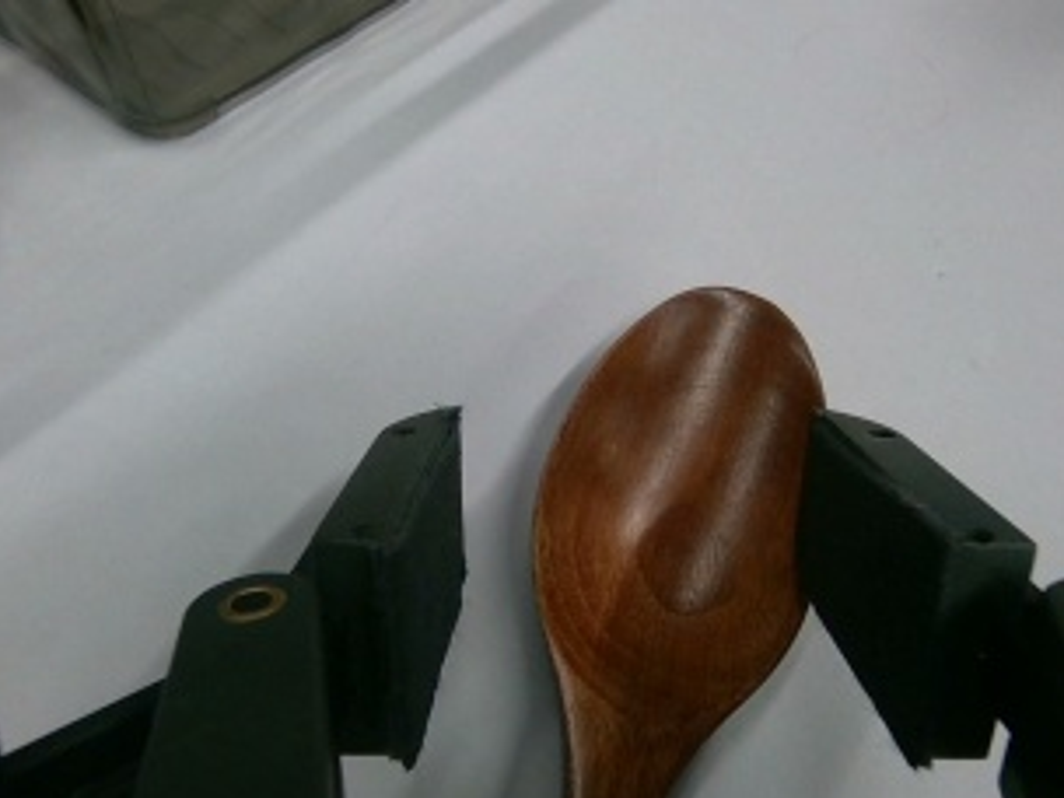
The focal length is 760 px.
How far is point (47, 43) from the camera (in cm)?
13.4
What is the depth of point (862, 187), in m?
0.164
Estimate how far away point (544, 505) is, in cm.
9.3
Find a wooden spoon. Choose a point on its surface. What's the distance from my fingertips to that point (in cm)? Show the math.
Where the fingertips would meet: pixel (632, 471), depth ≈ 11.4 cm
Wooden spoon: pixel (666, 505), depth ≈ 8.8 cm
Forward = object depth - fingertip depth = 8.8 - 11.4 = -2.6 cm
Right of the fingertips ≈ 0.2 cm
Down from the fingertips ≈ 0.2 cm
Straight-line distance = √(forward² + right² + down²) = √((-2.6)² + 0.2² + 0.2²) = 2.6 cm
